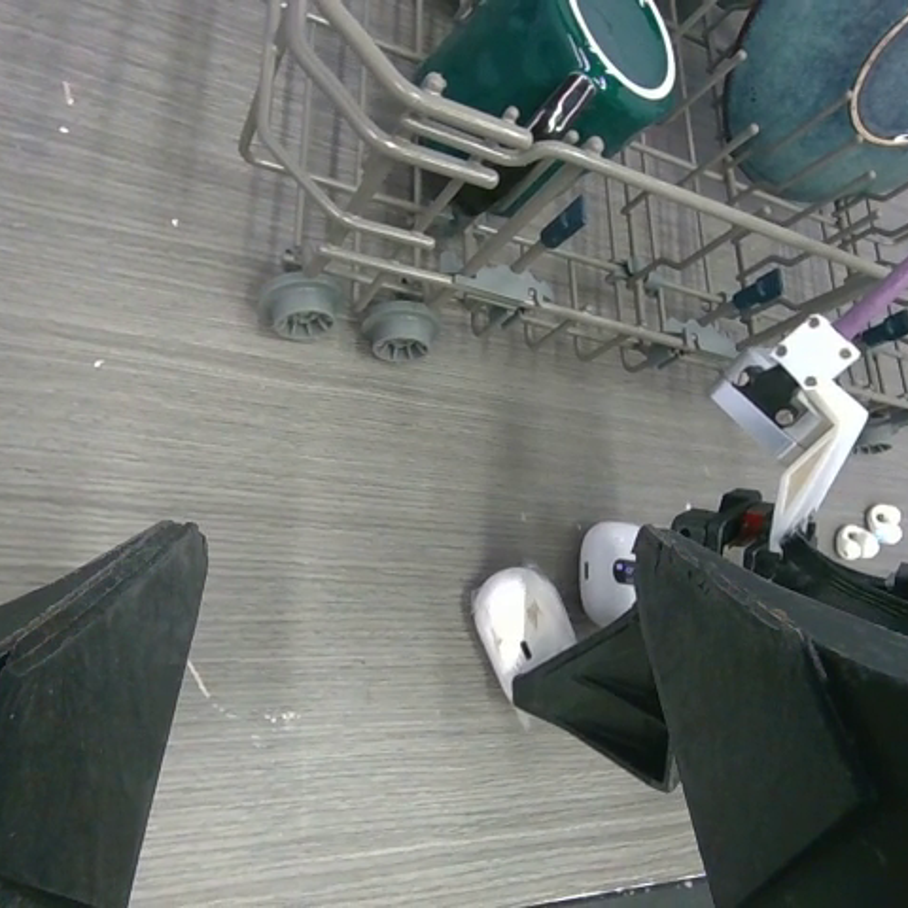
Prompt: Where does the dark green mug sit laterally compared with the fingertips in cm?
Response: 6.2 to the right

Prompt: In the approach direction, what's the distance between the fingertips and the dark green mug in cm? Number only.
Response: 20.8

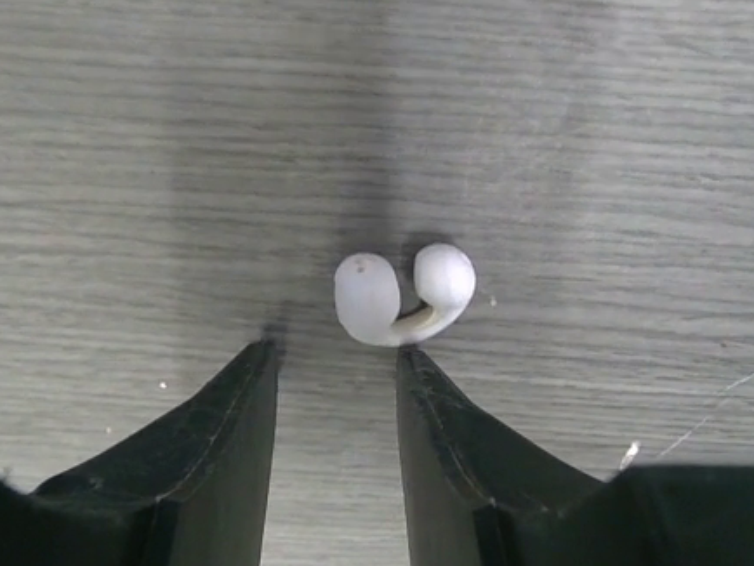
Prompt: Where does the tiny glossy white curved earbud sit laterally compared with the fingertips in cm?
Response: 0.7 to the right

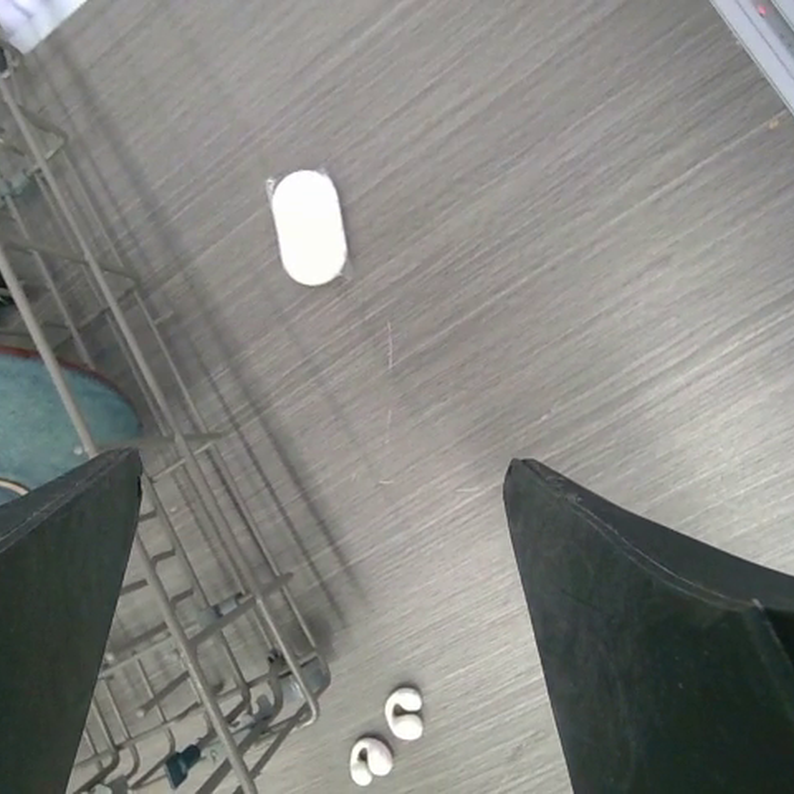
Prompt: Where does the white earbud near 404,703 sit laterally compared with the fingertips in cm?
Response: 4.5 to the right

